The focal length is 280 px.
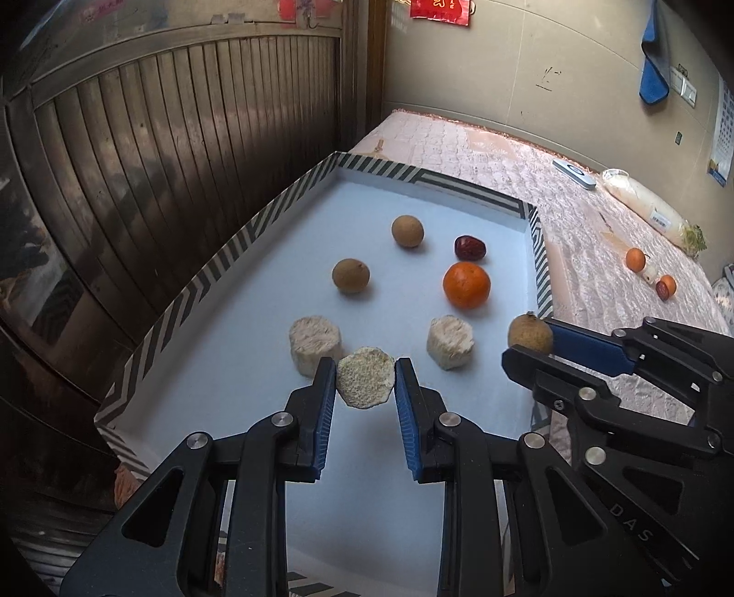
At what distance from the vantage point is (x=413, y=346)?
0.577 ft

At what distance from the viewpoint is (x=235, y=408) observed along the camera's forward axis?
14.4 cm

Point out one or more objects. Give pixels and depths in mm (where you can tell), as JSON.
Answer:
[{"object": "dark red date", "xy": [662, 290]}, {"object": "tray", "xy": [193, 294], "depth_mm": 160}]

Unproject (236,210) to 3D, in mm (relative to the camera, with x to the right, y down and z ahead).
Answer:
(-172, -122, 344)

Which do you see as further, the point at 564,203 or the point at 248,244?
the point at 564,203

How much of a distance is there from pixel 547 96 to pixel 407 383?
2.946 ft

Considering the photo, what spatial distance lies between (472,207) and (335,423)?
24.1 cm

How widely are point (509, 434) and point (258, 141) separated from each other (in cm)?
43.6

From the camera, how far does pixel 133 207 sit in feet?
0.596

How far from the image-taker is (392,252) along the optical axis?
23.0 centimetres

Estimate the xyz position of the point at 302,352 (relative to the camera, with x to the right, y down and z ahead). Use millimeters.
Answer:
(-33, 28, 147)

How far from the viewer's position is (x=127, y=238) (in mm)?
184

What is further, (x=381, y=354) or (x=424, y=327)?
(x=424, y=327)

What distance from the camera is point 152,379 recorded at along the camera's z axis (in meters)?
0.135

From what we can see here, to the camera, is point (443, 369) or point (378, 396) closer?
point (378, 396)

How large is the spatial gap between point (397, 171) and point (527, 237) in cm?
15.1

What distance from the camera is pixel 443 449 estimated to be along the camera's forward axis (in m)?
0.071

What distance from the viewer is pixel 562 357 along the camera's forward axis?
119mm
